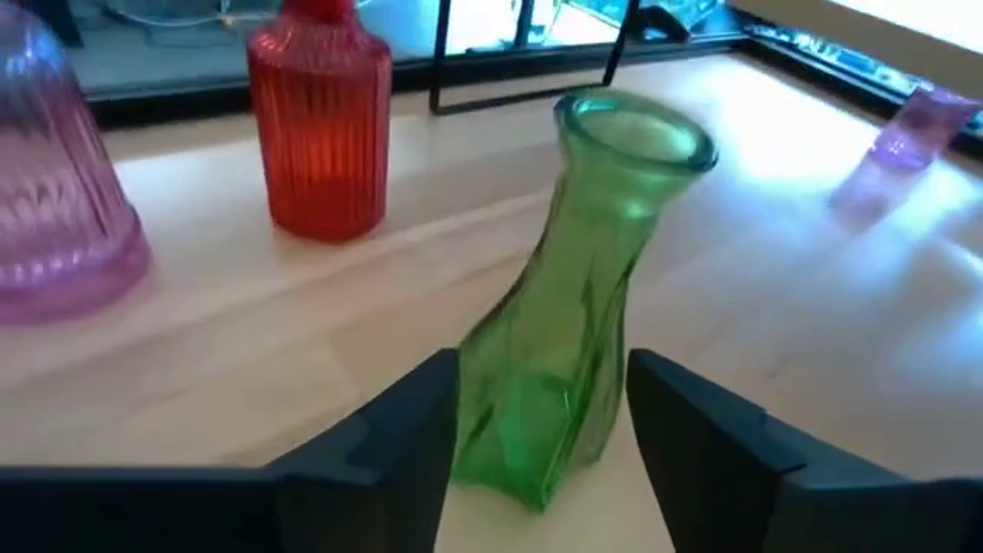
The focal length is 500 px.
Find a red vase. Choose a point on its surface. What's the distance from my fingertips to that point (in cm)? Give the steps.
Where the fingertips would meet: at (541, 368), depth ≈ 11.0 cm
Red vase: at (318, 60), depth ≈ 19.0 cm
Forward = object depth - fingertip depth = 19.0 - 11.0 = 8.0 cm
Right of the fingertips ≈ -7.8 cm
Down from the fingertips ≈ -10.4 cm
Total distance = √(forward² + right² + down²) = √(8.0² + (-7.8)² + (-10.4)²) = 15.3 cm
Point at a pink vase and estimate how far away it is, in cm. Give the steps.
Position in the image: (930, 120)
Edges: (901, 109), (945, 146)
Span in pixels = √((945 - 901)² + (146 - 109)²) = 57 px
Real span ≈ 5.6 cm
Depth = focal length · real span / span in pixels = 500 · 5.6 / 57 = 49.1 cm
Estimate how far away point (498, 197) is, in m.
0.31
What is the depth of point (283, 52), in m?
0.19
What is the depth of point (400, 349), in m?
0.21
